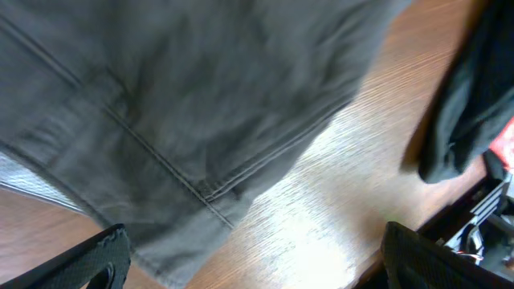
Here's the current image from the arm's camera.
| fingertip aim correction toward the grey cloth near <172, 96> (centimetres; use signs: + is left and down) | [4.6, -3.4] |
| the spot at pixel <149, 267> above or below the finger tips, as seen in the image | below |
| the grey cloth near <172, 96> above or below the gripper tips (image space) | above |
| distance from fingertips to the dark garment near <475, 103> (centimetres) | 29.7 |
